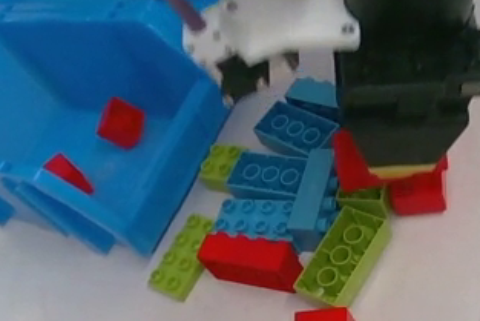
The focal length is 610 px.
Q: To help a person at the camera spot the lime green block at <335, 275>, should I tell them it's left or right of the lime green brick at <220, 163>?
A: right
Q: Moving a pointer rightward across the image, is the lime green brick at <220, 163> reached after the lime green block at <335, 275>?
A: no
